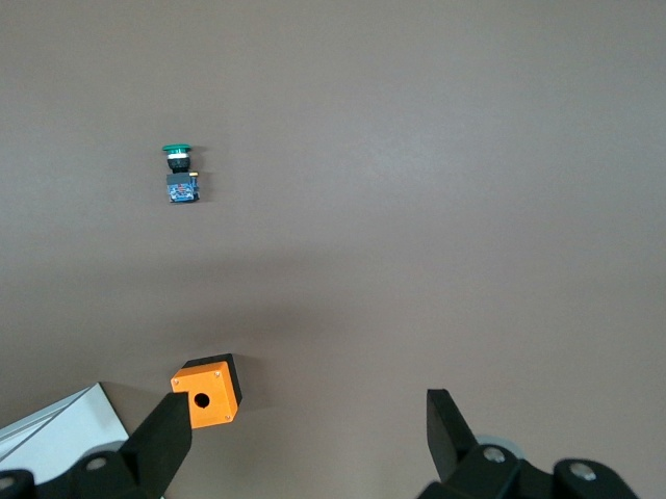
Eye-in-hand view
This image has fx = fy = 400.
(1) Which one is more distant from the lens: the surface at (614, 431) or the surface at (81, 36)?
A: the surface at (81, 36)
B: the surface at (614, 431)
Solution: B: the surface at (614, 431)
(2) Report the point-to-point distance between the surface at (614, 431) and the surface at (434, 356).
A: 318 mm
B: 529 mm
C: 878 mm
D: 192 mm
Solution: A: 318 mm
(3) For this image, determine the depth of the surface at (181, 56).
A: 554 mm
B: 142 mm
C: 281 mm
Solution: A: 554 mm
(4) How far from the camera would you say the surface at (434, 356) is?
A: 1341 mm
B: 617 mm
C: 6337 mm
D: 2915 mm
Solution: B: 617 mm
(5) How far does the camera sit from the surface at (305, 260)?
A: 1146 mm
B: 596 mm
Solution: B: 596 mm
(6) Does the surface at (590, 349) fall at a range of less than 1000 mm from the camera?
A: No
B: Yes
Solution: B: Yes
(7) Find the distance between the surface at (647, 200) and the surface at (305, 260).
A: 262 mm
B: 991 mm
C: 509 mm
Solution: C: 509 mm
